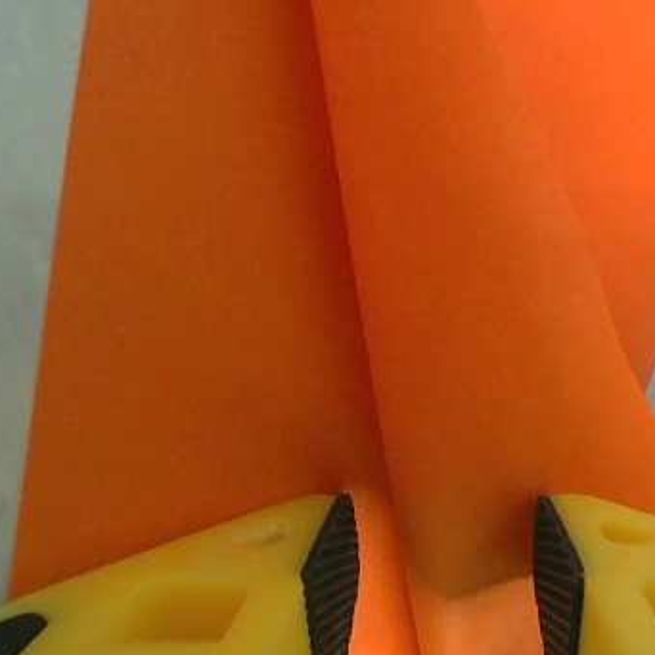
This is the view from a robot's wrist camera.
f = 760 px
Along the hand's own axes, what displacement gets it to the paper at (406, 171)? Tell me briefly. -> To get to the paper at (406, 171): 0.4 cm left, 4.6 cm up and 0.2 cm forward.
